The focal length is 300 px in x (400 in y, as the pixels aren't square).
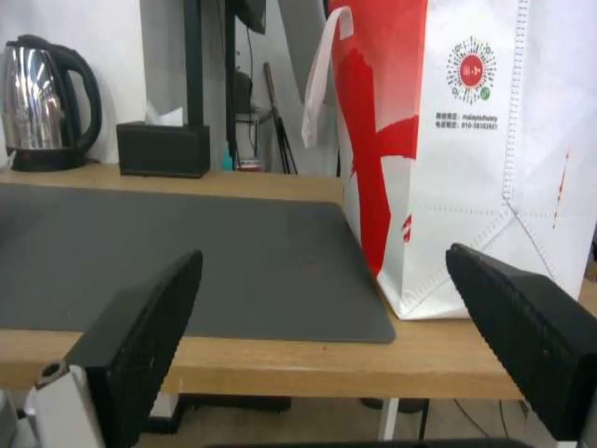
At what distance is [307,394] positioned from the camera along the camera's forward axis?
0.857 ft

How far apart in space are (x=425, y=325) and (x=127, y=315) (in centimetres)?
29.7

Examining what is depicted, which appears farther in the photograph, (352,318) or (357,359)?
(352,318)

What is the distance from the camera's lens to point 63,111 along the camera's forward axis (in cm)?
75.4

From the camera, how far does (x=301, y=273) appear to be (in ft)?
1.291

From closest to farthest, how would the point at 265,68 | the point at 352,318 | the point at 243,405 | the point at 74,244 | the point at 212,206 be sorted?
the point at 352,318
the point at 74,244
the point at 212,206
the point at 243,405
the point at 265,68

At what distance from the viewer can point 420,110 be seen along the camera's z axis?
280 millimetres

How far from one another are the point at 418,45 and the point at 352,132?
3.95 inches

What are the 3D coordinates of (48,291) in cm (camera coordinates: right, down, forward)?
(-27.2, 5.3, 33.1)

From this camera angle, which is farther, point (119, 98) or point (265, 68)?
point (265, 68)

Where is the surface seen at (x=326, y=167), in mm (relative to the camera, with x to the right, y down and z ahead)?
(267, -432, 3020)

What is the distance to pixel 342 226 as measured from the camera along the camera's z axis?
0.550m

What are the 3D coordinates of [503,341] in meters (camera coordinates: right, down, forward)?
(0.062, 0.026, 0.092)

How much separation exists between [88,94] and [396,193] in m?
0.819

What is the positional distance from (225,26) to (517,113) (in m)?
1.363

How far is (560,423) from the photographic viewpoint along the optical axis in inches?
2.90

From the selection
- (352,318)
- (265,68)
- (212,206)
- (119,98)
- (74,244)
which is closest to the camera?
(352,318)

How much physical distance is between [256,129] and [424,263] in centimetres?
193.6

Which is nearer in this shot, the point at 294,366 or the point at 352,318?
the point at 294,366

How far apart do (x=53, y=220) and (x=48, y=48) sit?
430 mm

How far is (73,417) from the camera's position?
0.062 m

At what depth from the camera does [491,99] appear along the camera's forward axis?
0.274 meters

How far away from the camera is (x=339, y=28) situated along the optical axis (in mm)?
336
